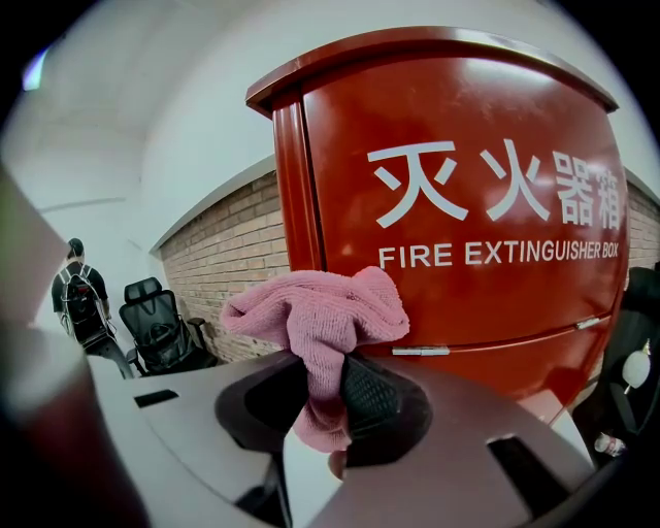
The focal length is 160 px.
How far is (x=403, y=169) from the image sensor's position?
0.07 meters

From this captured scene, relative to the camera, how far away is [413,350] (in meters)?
0.10

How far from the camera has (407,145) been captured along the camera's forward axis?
0.201 feet

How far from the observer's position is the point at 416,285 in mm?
77

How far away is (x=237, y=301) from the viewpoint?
0.291ft

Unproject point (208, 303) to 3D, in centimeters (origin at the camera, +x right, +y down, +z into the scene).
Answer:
(-88.1, 24.6, 98.4)

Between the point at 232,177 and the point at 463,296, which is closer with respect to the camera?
the point at 463,296

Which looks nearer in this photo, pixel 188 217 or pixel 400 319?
pixel 400 319

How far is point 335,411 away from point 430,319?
90mm

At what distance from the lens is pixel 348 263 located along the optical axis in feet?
0.33

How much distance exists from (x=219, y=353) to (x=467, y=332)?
167.9cm

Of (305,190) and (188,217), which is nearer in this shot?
(305,190)

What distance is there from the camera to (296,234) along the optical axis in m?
0.10

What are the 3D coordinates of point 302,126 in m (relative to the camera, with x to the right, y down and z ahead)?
(-0.016, -0.093, 0.079)

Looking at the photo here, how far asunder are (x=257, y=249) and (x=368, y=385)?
0.72 meters

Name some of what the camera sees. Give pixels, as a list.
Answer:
- fire extinguisher box [465,186]

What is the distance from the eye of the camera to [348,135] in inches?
2.79

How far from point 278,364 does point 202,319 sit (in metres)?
1.33
